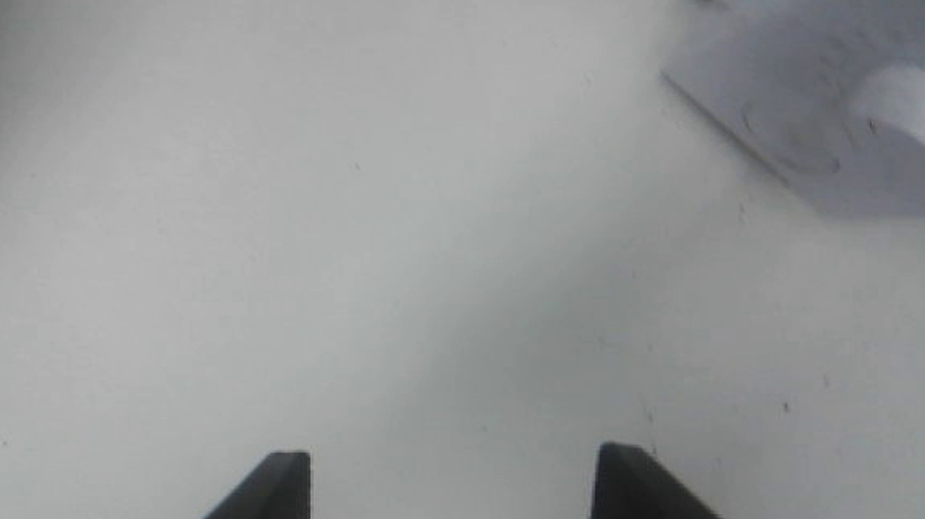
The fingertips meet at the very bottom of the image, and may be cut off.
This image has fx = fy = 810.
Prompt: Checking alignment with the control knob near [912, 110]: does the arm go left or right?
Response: It's right for the control knob near [912, 110].

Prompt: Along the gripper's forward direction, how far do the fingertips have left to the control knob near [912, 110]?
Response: Close to 10.2 cm.

